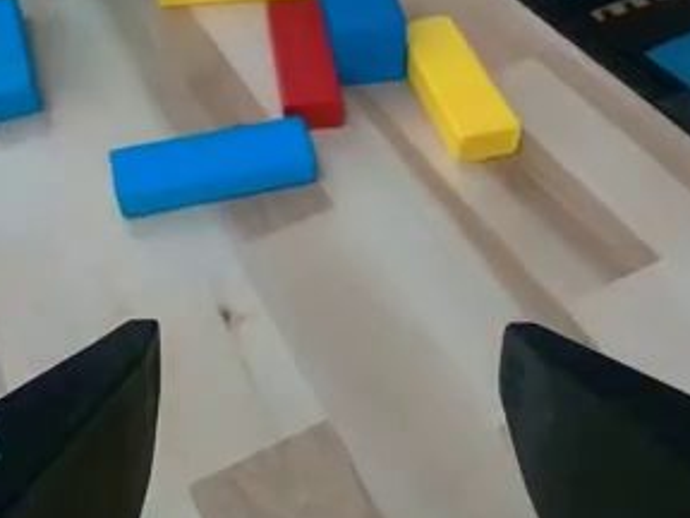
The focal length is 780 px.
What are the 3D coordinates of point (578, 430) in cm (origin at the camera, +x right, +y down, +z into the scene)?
(2.5, 1.8, 8.8)

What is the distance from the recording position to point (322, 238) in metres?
0.280

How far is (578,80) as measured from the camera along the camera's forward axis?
0.337 m

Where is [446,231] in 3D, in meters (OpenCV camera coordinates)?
(0.036, -0.010, 0.284)

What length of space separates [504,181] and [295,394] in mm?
119

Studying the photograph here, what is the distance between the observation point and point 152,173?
0.278 metres

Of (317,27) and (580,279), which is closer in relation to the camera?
(580,279)

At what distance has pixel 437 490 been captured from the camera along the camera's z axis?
22.6 centimetres

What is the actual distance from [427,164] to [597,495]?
0.747 feet

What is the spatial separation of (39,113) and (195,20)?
8.9 centimetres

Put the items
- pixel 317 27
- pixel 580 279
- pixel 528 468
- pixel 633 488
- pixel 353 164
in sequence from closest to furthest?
pixel 633 488 < pixel 528 468 < pixel 580 279 < pixel 353 164 < pixel 317 27

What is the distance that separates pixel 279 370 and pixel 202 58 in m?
0.164

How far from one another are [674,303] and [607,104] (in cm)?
9.9

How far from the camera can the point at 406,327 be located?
258 millimetres

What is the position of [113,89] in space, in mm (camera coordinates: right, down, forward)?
(-102, -74, 329)

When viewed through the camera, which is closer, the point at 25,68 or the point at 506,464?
the point at 506,464

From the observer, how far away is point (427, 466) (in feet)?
0.753

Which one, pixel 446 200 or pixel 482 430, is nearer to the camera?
pixel 482 430

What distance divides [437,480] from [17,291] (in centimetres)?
15.3

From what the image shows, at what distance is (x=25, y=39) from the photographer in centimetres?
32.9

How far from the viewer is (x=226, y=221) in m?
0.284

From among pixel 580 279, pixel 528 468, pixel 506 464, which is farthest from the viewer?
pixel 580 279

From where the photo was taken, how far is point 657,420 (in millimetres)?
78
